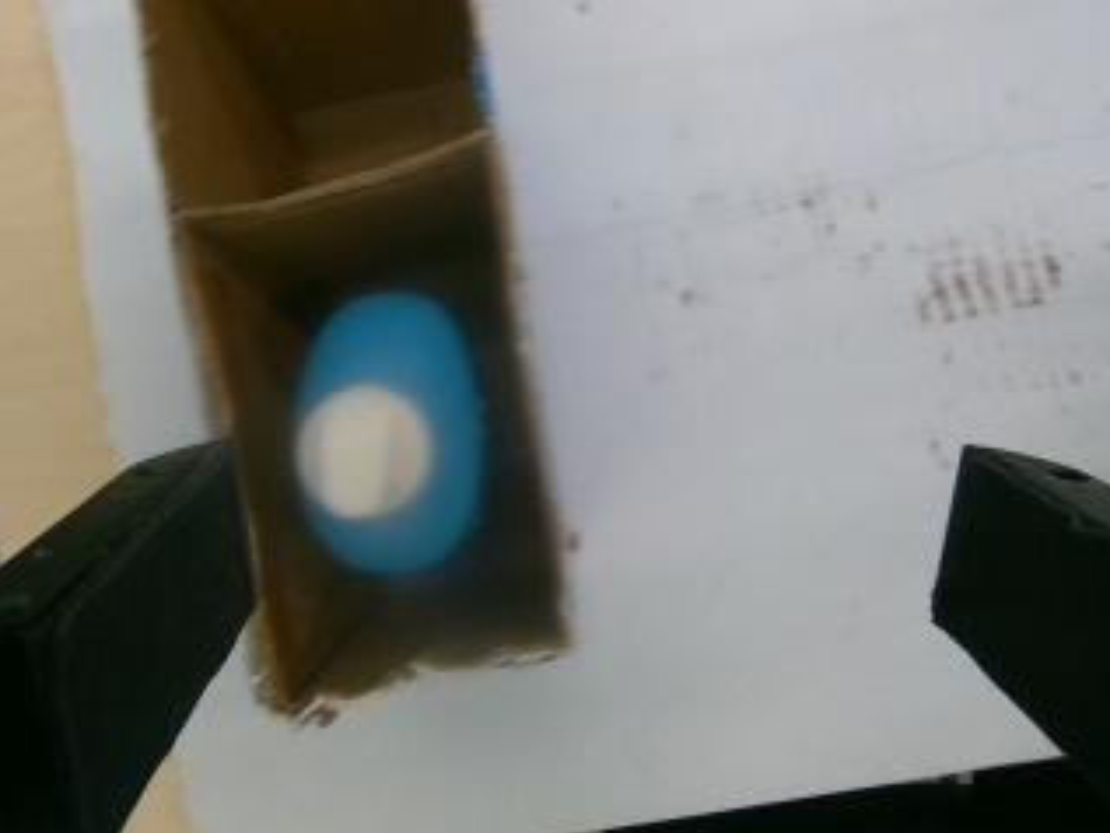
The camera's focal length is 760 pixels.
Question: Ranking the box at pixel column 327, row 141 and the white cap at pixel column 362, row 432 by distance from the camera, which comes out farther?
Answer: The box, by depth.

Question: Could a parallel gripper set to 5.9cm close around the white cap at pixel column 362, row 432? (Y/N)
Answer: Y.

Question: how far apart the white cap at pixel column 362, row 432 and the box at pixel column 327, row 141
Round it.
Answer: Best guess: 25cm.

